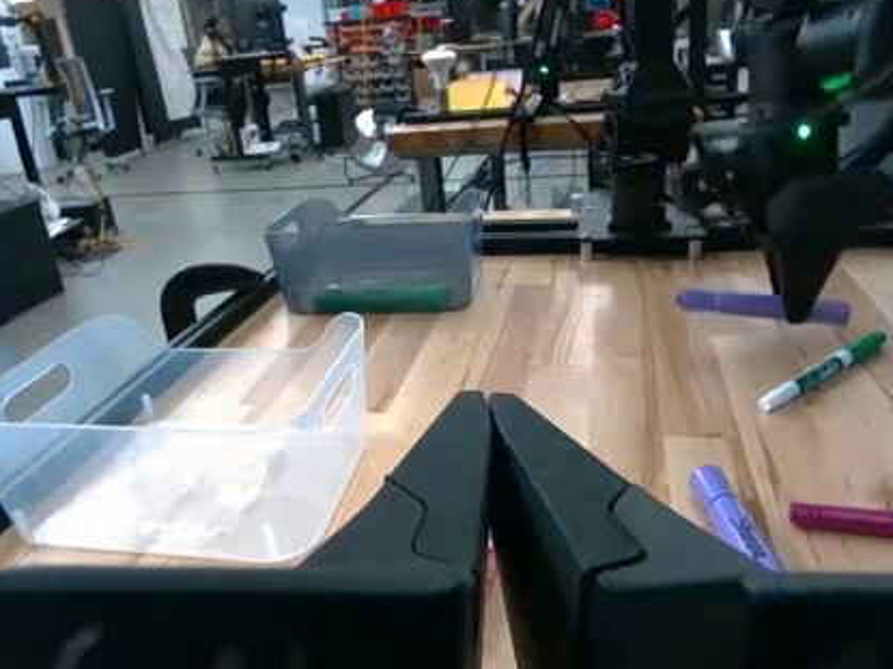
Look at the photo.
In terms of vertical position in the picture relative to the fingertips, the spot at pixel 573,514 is further down.
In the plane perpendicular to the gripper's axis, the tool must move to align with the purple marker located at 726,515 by 0.130 m right and 0.152 m down.
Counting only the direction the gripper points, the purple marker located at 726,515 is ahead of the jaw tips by 0.184 m.
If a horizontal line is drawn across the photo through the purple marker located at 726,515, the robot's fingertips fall above it.
